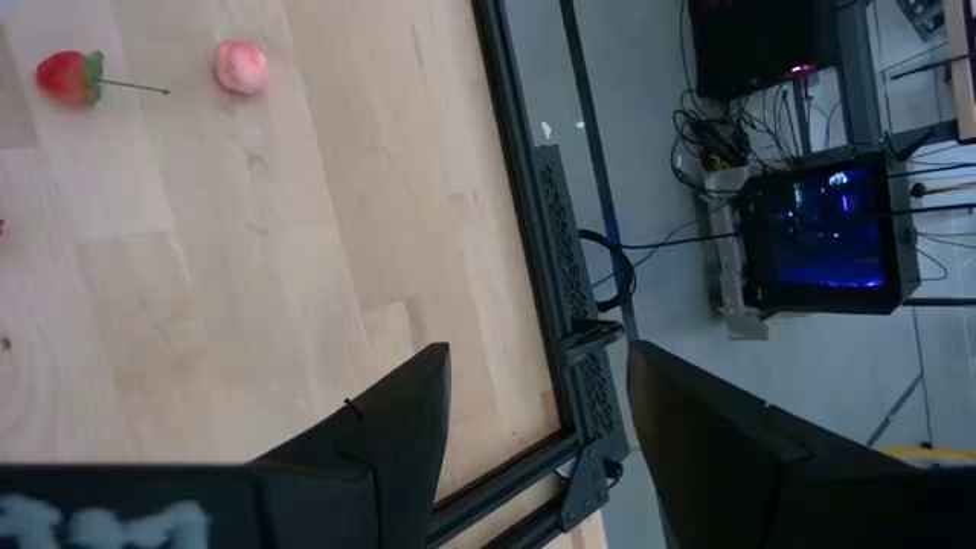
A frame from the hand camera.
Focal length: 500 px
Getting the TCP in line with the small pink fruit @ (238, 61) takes 155 millimeters left and 73 millimeters up.
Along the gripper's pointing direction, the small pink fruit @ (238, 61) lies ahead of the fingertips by 213 millimeters.
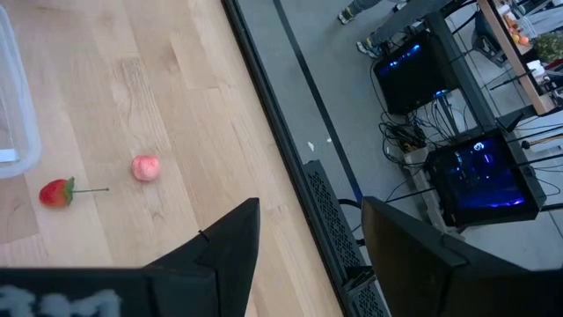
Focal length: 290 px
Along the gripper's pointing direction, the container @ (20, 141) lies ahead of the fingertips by 128 millimeters.
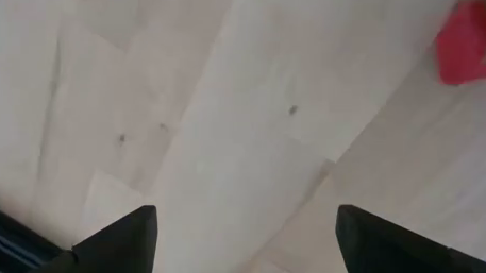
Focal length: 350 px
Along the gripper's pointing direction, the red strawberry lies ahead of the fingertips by 44 millimeters.
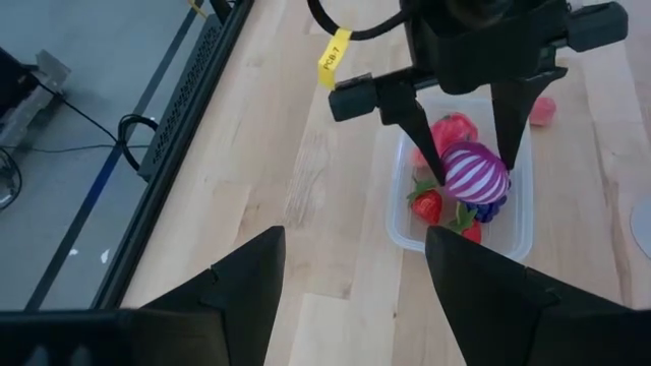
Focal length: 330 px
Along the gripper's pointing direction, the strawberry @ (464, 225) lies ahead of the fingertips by 184 millimeters.
